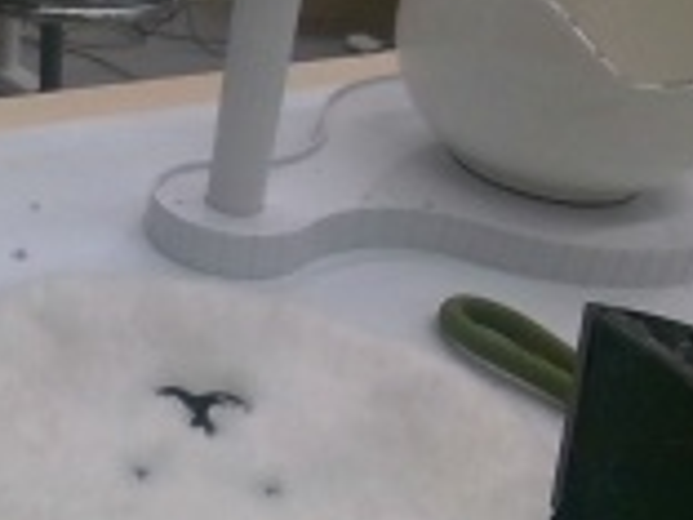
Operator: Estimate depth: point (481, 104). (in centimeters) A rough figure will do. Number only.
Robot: 36
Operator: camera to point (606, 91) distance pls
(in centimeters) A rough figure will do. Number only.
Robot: 34
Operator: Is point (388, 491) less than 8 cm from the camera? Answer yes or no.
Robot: No.
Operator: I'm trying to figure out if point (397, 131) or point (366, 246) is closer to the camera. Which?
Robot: point (366, 246)
